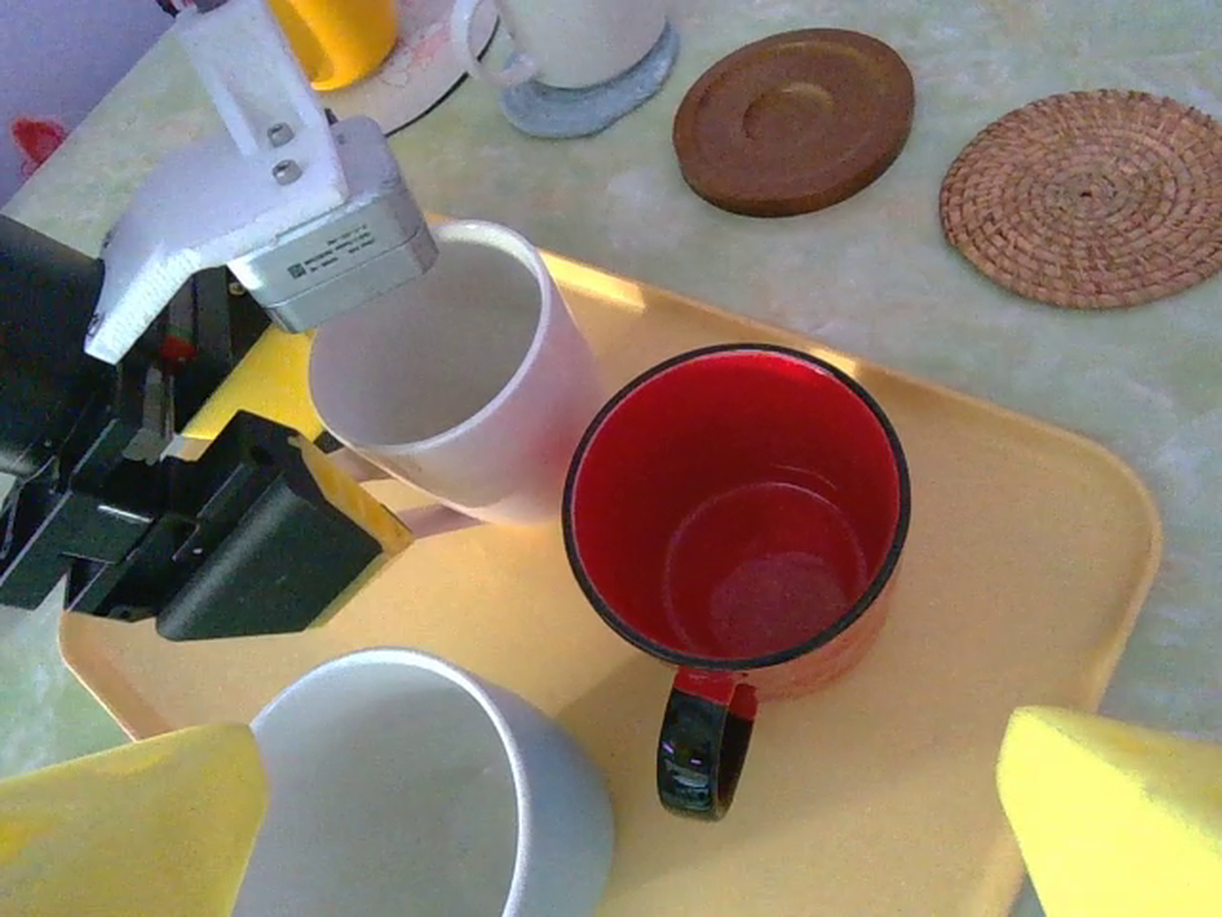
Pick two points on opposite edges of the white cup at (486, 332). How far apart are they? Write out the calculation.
Real size ≈ 7.9 cm
Endpoints: (404, 480), (535, 246)
Apparent size = √((535 − 404)² + (480 − 246)²) = 268 px
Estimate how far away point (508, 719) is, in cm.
16.8
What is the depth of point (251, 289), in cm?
16.2
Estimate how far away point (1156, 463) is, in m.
0.244
